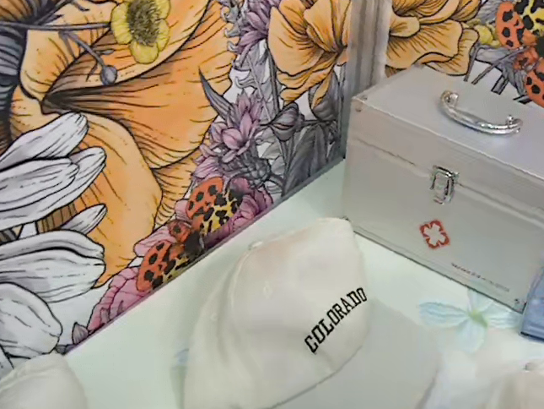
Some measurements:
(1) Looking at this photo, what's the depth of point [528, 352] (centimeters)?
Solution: I'd estimate 54.7 centimeters.
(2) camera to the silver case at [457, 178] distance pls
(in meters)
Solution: 0.585 meters, roughly.
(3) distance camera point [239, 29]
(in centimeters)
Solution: Maybe 63.3 centimeters.
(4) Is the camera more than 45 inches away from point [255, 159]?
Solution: Nope.
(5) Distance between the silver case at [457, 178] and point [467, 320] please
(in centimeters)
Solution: My estimate is 14.7 centimeters.
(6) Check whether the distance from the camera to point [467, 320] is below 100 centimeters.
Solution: Yep.
